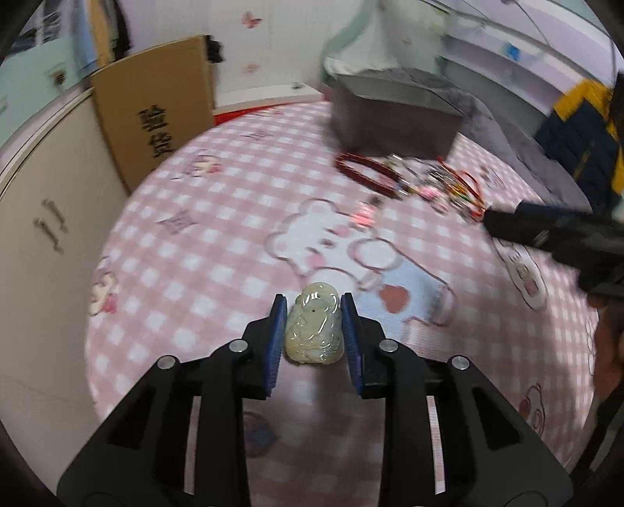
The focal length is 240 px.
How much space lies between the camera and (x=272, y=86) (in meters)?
1.348

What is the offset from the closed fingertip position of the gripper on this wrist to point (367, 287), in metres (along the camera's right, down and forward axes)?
(0.034, -0.005, 0.018)

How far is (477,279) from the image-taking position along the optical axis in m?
0.157

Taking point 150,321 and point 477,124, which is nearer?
point 150,321

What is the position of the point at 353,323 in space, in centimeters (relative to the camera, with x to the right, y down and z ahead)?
(1.6, 3.4, 9.4)

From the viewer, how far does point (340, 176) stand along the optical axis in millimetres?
216

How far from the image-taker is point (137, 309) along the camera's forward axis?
120mm

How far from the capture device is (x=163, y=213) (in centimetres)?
17.2

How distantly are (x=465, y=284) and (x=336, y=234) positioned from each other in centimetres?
10.6

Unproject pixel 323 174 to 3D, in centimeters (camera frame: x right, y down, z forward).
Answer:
(0.8, -6.1, 21.7)

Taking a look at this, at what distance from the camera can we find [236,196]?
0.622ft

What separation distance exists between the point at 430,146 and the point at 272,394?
0.280 metres

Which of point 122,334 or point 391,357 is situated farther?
point 122,334

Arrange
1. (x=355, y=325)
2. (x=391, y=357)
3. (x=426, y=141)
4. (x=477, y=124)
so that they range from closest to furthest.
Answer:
(x=391, y=357) < (x=355, y=325) < (x=426, y=141) < (x=477, y=124)

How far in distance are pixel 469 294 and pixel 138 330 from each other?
0.227 m

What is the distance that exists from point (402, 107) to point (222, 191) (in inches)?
7.38

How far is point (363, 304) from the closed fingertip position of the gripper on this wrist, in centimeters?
3.2

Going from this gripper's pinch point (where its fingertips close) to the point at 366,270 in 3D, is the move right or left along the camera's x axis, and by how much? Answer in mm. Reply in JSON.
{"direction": "right", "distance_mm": 35}

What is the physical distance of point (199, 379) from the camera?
62 millimetres

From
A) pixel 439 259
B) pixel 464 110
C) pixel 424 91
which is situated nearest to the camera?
pixel 439 259

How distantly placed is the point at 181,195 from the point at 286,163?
0.103 metres

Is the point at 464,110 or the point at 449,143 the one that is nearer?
the point at 449,143

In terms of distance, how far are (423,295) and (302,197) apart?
11.9 cm

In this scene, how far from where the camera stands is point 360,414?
0.324 ft

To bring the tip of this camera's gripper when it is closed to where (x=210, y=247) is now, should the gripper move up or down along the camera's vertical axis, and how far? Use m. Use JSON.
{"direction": "up", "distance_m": 0.030}

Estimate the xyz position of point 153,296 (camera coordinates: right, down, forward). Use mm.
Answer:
(-104, 36, 128)

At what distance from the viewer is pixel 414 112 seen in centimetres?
20.4
